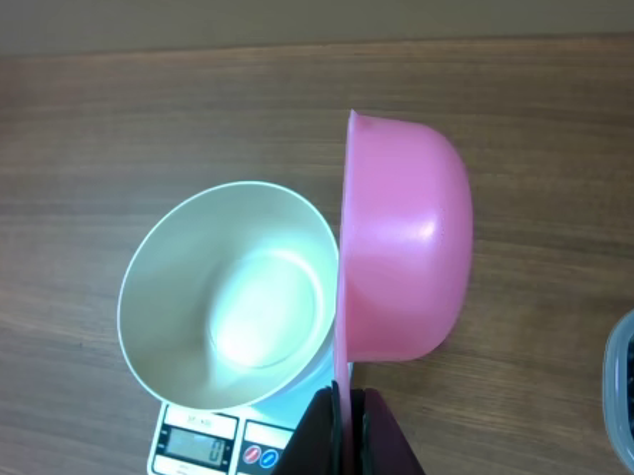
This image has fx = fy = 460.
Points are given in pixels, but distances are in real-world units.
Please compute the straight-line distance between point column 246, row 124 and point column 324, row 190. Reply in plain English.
Best guess: 13.5 cm.
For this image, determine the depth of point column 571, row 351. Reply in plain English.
Looks like 33.4 cm.
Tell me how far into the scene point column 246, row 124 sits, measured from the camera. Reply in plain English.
It's about 52.5 cm away.
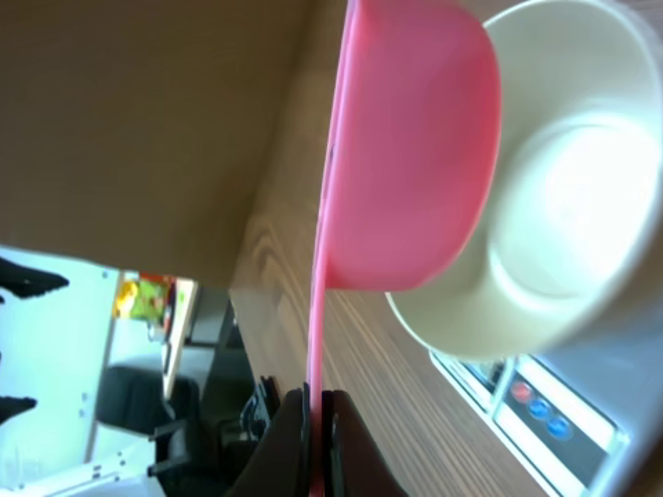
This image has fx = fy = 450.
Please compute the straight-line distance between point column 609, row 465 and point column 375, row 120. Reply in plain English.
Best guess: 21.9 cm.
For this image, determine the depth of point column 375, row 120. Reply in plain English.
Looks like 9.0 cm.
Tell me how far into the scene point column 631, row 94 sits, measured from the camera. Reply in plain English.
It's about 21.0 cm away.
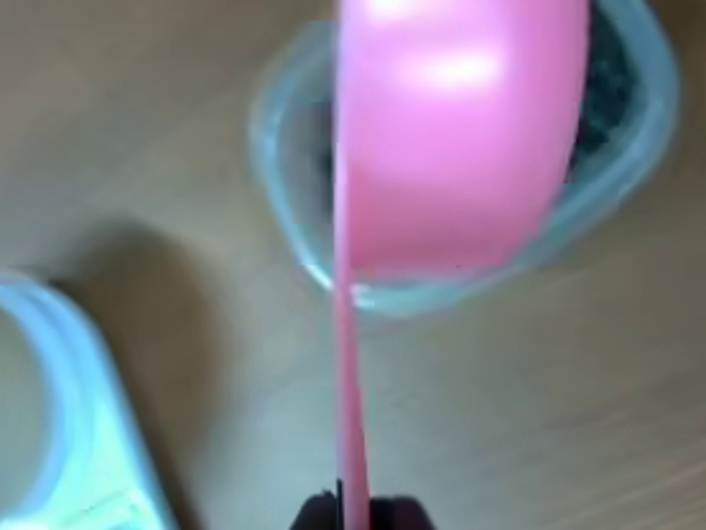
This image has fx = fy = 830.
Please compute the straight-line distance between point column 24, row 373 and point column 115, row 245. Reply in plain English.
Best guess: 9.5 cm.
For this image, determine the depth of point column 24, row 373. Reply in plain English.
Looks like 42.6 cm.
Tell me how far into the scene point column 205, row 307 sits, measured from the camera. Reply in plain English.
It's about 45.6 cm away.
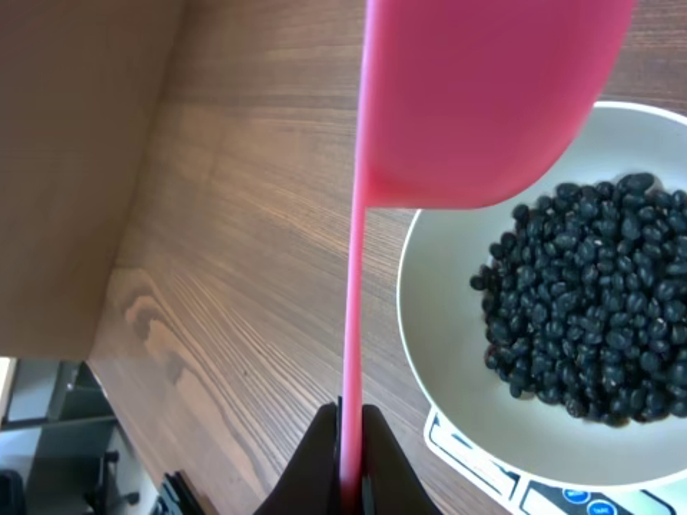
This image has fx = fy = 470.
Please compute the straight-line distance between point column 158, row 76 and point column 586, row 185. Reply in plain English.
Best guess: 74.9 cm.
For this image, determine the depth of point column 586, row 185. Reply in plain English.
Looks like 24.8 cm.
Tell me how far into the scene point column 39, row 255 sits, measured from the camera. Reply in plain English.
It's about 76.7 cm away.
